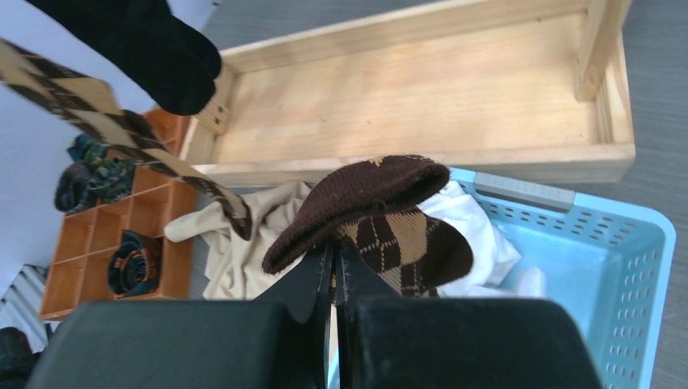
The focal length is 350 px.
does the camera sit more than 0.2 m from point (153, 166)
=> Yes
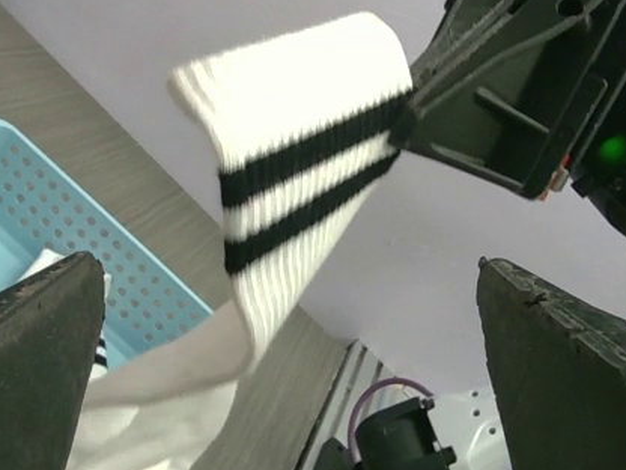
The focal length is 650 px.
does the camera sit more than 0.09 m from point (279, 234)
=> Yes
